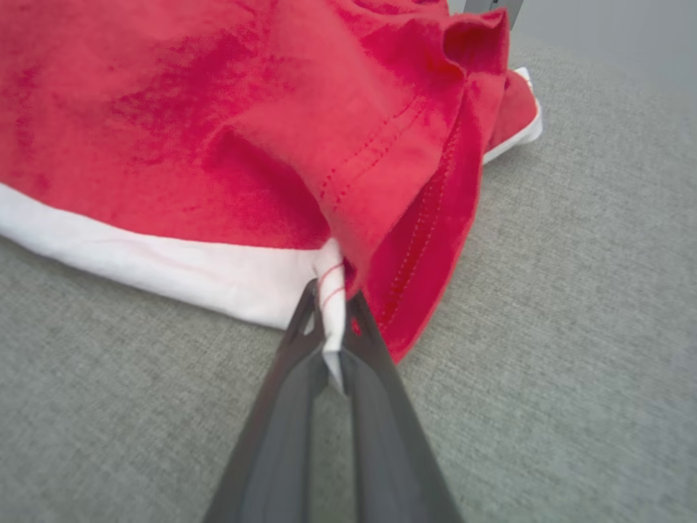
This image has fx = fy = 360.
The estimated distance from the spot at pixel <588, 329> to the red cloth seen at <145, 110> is 0.156 m.
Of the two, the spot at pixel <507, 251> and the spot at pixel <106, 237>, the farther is the spot at pixel <507, 251>.
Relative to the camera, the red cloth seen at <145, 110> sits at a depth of 0.112 m.
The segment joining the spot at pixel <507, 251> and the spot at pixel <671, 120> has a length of 0.154 m.
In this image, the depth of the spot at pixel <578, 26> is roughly 0.481 m.
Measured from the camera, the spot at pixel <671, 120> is 0.198 m away.
